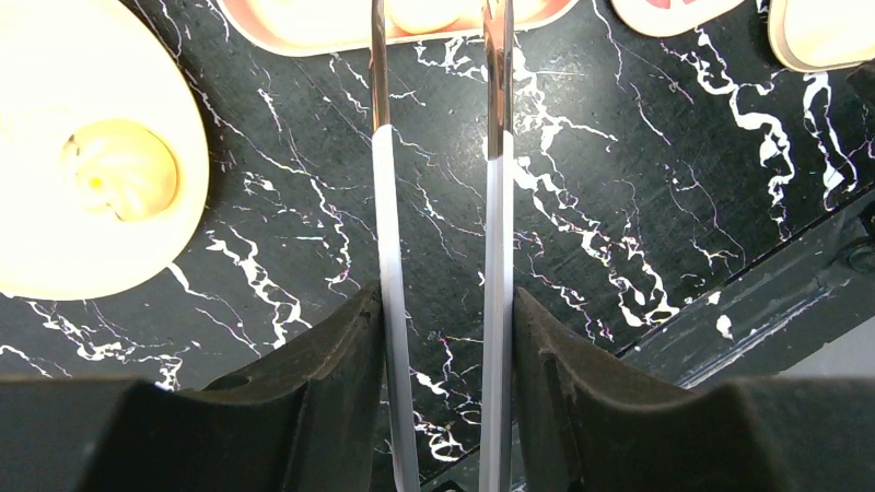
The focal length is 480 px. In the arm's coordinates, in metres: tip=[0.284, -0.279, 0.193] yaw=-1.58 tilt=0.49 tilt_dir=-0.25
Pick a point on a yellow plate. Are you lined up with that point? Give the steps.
Yellow plate: at (86, 68)
Where the gripper would land: (417, 156)
Offset right in the image ≈ -0.185 m
Offset up in the image ≈ 0.058 m
Image right, in the arm's axes = (cos(yaw), sin(yaw)) = (cos(-1.58), sin(-1.58)) = (-0.009, -1.000)
Image up, in the arm's axes = (-sin(yaw), cos(yaw)) = (1.000, -0.009)
Move = offset right × image right + offset up × image up = -0.185 × (-0.009, -1.000) + 0.058 × (1.000, -0.009) = (0.060, 0.184) m
Target = tip + move = (0.284, -0.279) + (0.060, 0.184) = (0.344, -0.095) m
Distance to move = √(0.060² + 0.184²) = 0.194 m
Lined up (within 0.02 m)? 0.194 ≥ 0.02, so no
